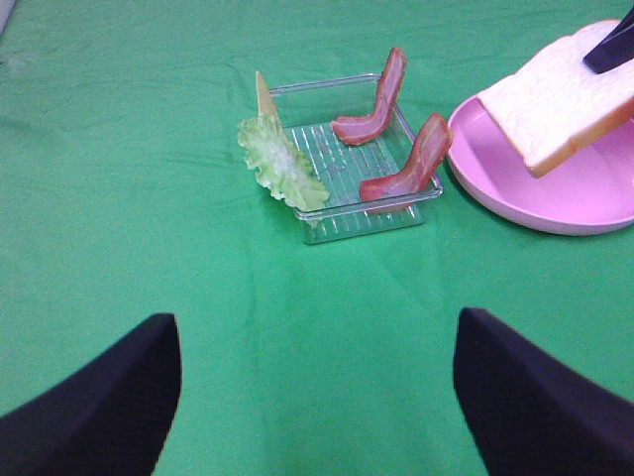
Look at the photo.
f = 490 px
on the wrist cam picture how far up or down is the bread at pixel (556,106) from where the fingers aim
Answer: up: 0.014 m
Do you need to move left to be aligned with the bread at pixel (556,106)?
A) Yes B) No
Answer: B
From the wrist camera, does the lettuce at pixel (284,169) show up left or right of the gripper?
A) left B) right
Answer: A
